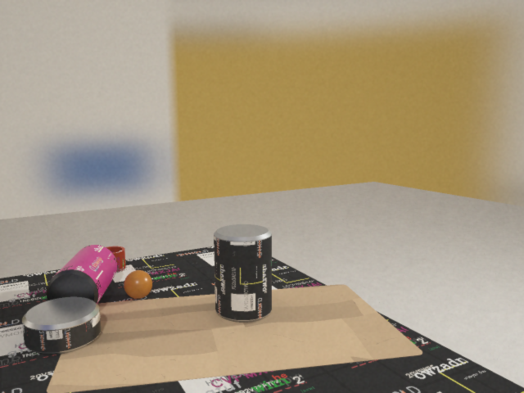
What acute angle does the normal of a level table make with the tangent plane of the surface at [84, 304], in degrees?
90°

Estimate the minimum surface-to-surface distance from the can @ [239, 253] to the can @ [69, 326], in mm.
144 mm

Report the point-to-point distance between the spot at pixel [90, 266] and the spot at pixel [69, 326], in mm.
118 mm

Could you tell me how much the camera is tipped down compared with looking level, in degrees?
10°

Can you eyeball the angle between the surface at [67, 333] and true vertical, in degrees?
0°

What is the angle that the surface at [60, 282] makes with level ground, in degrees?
90°

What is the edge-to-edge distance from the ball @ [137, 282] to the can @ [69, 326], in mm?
72 mm

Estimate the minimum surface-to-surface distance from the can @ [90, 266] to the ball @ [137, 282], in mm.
21 mm

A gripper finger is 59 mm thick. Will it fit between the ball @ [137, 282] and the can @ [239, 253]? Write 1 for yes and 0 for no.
1

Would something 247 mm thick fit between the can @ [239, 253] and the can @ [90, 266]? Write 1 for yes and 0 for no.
0

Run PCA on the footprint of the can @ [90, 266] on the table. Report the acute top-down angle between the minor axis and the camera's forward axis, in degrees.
84°

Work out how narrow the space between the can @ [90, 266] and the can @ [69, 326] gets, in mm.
5 mm

